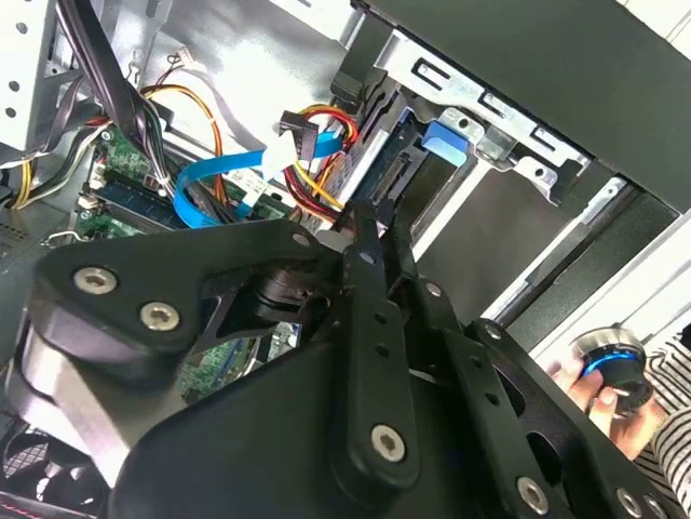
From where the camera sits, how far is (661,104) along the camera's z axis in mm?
133

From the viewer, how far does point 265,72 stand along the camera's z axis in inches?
11.52

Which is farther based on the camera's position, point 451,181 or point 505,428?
point 451,181

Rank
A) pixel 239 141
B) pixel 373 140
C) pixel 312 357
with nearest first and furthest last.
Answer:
1. pixel 312 357
2. pixel 373 140
3. pixel 239 141

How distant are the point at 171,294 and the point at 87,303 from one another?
0.044 ft

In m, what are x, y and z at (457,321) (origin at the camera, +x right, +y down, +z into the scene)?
(0.031, 0.017, 0.116)

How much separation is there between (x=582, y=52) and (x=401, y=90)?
2.85 inches

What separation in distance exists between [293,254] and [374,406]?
48mm

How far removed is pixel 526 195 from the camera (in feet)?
0.737

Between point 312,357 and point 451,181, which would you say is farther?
point 451,181

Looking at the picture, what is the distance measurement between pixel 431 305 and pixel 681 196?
104mm

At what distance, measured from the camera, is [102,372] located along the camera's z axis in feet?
0.216

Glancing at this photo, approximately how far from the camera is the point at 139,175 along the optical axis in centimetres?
31.6

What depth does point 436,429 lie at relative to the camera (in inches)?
3.11

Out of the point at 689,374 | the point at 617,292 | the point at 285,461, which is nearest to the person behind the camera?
the point at 285,461

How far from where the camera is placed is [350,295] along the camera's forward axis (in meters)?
0.094

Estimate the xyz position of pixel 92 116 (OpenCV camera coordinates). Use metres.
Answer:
(-0.159, -0.090, 0.269)

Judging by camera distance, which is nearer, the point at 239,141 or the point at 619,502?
the point at 619,502

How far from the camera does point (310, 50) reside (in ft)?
0.936

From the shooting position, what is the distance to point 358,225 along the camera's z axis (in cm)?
13.4

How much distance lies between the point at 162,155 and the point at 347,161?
110 mm

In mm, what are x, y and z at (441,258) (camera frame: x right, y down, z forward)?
(68, 1, 298)

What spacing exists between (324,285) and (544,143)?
9.2 centimetres
